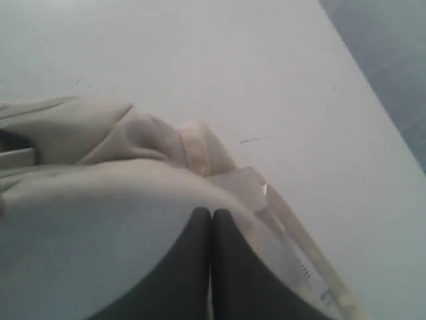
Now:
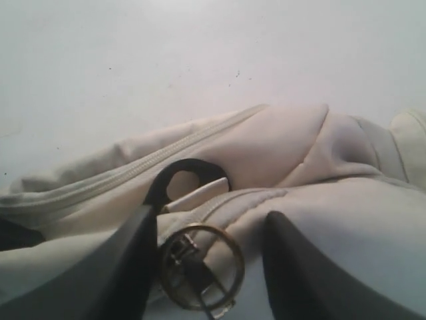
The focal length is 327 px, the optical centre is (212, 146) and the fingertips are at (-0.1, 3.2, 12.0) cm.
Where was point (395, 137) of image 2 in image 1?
[181, 135]
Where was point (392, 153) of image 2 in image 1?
[178, 145]
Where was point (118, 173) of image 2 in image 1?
out of view
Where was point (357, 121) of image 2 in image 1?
[152, 119]
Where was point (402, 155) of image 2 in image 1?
[185, 148]
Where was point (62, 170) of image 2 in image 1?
out of view
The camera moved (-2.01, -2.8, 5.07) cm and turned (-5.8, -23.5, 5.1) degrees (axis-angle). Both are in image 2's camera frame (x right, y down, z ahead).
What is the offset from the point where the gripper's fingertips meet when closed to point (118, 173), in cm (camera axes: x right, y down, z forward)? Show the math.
In image 1: out of view, so can't triangulate
Depth by eye ≈ 17.1 cm
Right of the camera = (x − centre x) × depth / focal length = (118 − 212) × 17.1 / 327 = -4.9 cm
Down from the camera = (y − centre y) × depth / focal length = (173 − 146) × 17.1 / 327 = 1.4 cm
Offset = (right, down, depth) − fingertips = (-4.9, 1.4, 17.1) − (-0.1, 3.2, 12.0) = (-4.8, -1.8, 5.1) cm
Between the fingers? no
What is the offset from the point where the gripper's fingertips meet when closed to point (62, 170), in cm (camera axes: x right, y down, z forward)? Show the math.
In image 1: out of view, so can't triangulate
Depth by eye ≈ 17.0 cm
Right of the camera = (x − centre x) × depth / focal length = (62 − 212) × 17.0 / 327 = -7.8 cm
Down from the camera = (y − centre y) × depth / focal length = (170 − 146) × 17.0 / 327 = 1.2 cm
Offset = (right, down, depth) − fingertips = (-7.8, 1.2, 17.0) − (-0.1, 3.2, 12.0) = (-7.7, -2.0, 5.0) cm
Between the fingers? no
